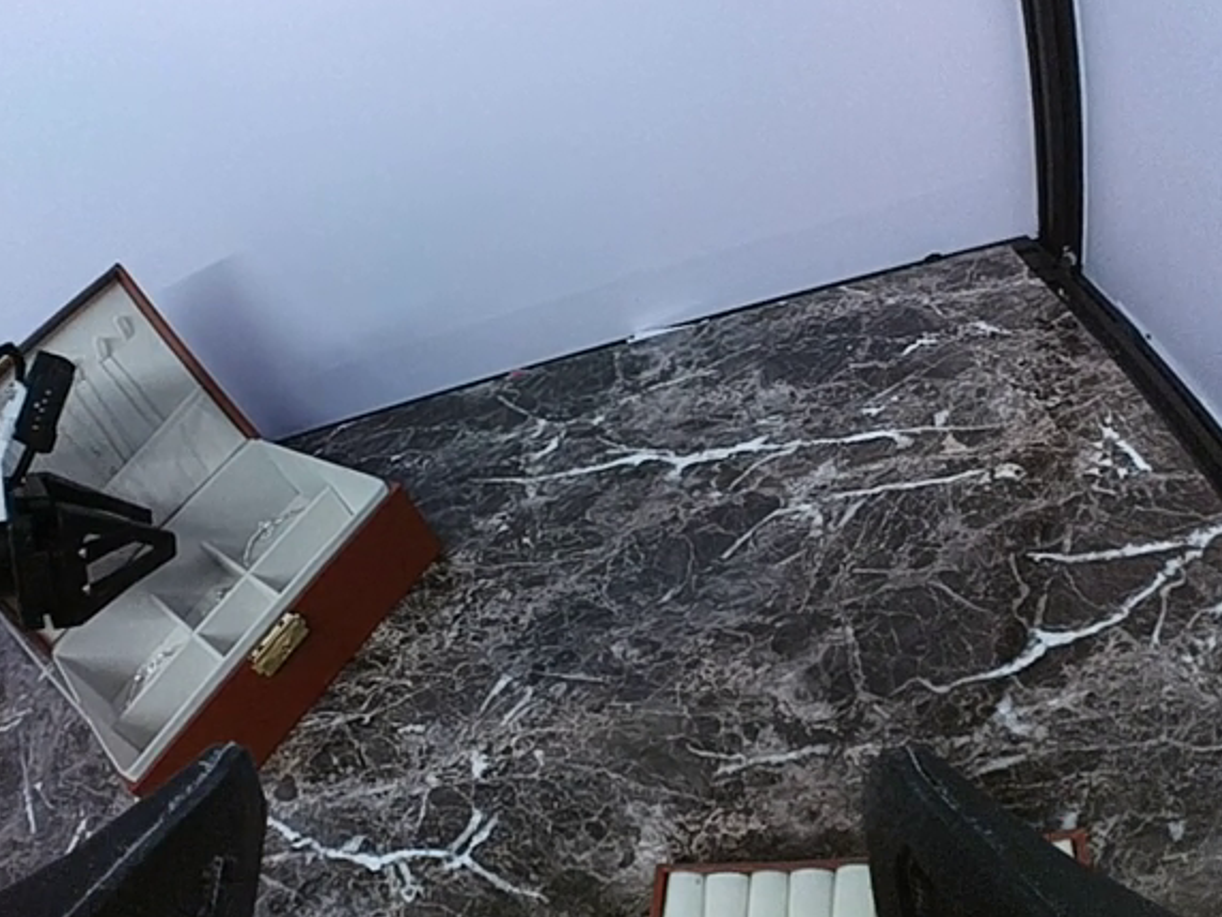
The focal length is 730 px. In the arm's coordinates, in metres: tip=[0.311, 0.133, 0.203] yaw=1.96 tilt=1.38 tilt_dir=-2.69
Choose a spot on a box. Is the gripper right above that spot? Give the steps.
Box: at (169, 670)
Going straight down, the gripper lands: below the image
Error right in the image ~ -0.314 m
Error up in the image ~ 0.178 m
Image right, in the arm's axes = (cos(yaw), sin(yaw)) = (cos(1.96), sin(1.96)) = (-0.379, 0.925)
Image up, in the arm's axes = (-sin(yaw), cos(yaw)) = (-0.925, -0.379)
Move = error right * image right + error up * image up = -0.314 * (-0.379, 0.925) + 0.178 * (-0.925, -0.379) = (-0.046, -0.358) m
New position = tip + move = (0.311, 0.133) + (-0.046, -0.358) = (0.265, -0.225) m
Distance to move = sqrt((-0.046)**2 + (-0.358)**2) = 0.361 m
Lined up (within 0.02 m)? 0.361 >= 0.02, so no
